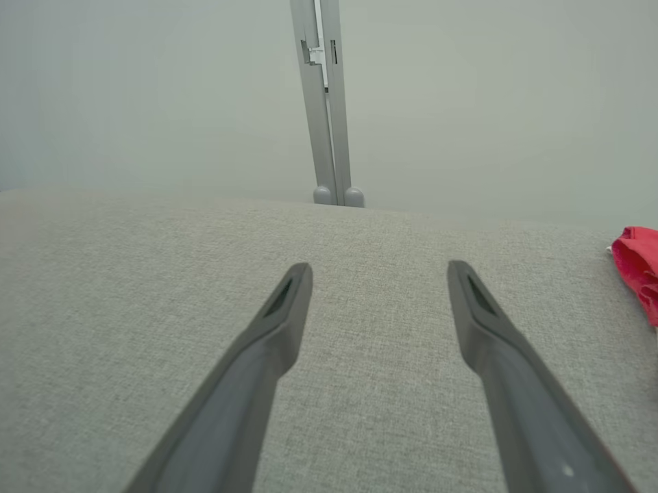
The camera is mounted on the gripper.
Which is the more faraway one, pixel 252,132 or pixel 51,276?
The farther one is pixel 252,132.

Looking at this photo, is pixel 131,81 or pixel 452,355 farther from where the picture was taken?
Pixel 131,81, I'd say.

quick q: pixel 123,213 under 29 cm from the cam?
No.

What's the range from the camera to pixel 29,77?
About 78.1 cm.

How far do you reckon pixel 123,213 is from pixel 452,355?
Somewhere around 37.1 cm.

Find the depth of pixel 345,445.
Estimated at 15.4 cm.

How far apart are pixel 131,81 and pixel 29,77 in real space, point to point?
27.7 cm

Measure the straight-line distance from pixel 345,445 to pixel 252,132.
Close to 64.8 cm.

